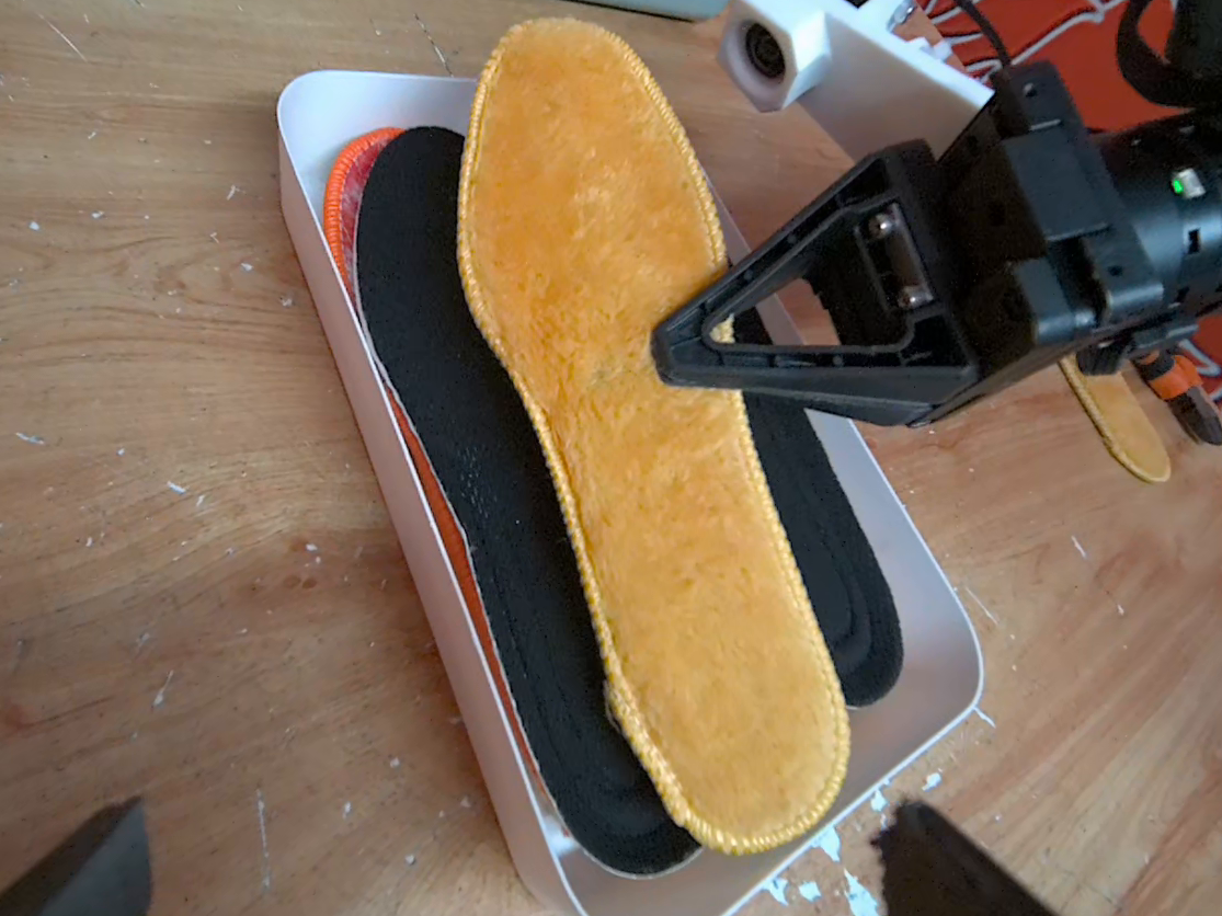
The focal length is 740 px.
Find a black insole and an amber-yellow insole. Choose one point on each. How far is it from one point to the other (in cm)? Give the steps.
Black insole: pixel (447, 375), depth ≈ 22.8 cm
Amber-yellow insole: pixel (586, 202), depth ≈ 23.1 cm
Gap across the image ≈ 6.7 cm
Depth gap = 23.1 - 22.8 = 0.3 cm
Distance = √(gap across the image² + depth gap²) = √(6.7² + 0.3²) = 6.7 cm
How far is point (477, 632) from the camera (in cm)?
19.7
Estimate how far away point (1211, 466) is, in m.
0.505
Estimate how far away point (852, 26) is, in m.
0.221
